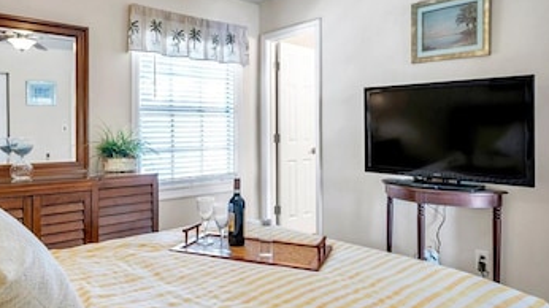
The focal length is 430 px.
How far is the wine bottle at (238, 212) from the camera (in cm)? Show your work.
Edges: (236, 177), (236, 246)
Real span ~ 30.4 cm
Span in the image = 246 - 177 = 69 px
Depth = focal length * real span / span in the image = 430 * 30.4 / 69 = 189.4 cm
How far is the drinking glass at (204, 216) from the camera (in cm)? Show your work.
Edges: (205, 196), (205, 235)
Real span ~ 18.7 cm
Span in the image = 235 - 196 = 39 px
Depth = focal length * real span / span in the image = 430 * 18.7 / 39 = 206.2 cm
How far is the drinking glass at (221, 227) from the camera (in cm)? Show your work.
Edges: (222, 204), (221, 247)
Real span ~ 20.1 cm
Span in the image = sqrt((222 - 221)**2 + (247 - 204)**2) = 43 px
Depth = focal length * real span / span in the image = 430 * 20.1 / 43 = 201.0 cm
